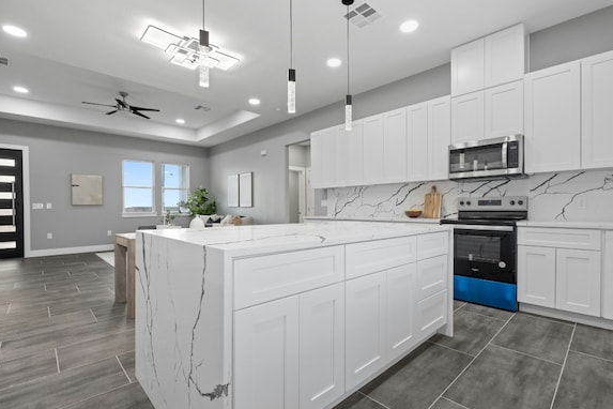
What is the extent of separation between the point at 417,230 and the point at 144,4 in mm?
3056

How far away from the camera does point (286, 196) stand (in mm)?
6420

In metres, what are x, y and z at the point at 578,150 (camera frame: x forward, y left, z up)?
(2.62, -2.44, 0.48)

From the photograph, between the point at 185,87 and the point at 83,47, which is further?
the point at 185,87

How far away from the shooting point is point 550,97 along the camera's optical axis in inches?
109

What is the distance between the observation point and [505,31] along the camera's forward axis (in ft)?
10.0

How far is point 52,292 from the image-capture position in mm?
3796

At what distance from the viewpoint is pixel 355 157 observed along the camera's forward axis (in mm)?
4612

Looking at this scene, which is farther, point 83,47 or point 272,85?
point 272,85

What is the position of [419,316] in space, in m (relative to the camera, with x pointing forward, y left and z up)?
(2.00, -0.77, -0.75)

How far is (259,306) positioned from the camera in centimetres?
112

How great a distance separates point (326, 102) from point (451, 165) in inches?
104

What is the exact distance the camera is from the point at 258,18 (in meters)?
3.01

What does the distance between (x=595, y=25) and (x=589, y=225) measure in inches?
76.7

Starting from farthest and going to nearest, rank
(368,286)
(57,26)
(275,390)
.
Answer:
(57,26)
(368,286)
(275,390)

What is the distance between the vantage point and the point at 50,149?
689 centimetres

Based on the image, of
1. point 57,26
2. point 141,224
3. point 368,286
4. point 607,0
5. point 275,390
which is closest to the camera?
point 275,390

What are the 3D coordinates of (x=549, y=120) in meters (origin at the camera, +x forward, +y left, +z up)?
(2.77, -2.29, 0.79)

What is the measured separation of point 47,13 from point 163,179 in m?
5.79

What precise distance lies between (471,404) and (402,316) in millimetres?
539

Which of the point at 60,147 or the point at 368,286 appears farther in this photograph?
the point at 60,147

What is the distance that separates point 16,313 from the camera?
3.08 metres

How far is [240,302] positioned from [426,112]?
349cm
